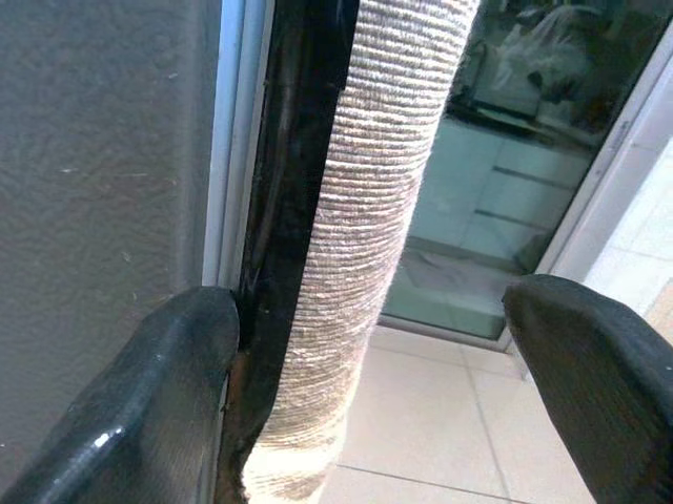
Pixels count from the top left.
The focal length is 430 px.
Q: Is point (488, 447) located more distant from the camera compared to the cloth at (390, 158)?
A: No
B: Yes
A: B: Yes
Q: Depth to point (313, 382), please.
A: 36 mm
B: 105 mm
C: 62 mm
D: 21 mm
A: B: 105 mm
Q: How far is point (130, 308) from me, looking through this camera?
A: 151 mm
B: 103 mm
C: 222 mm
A: B: 103 mm
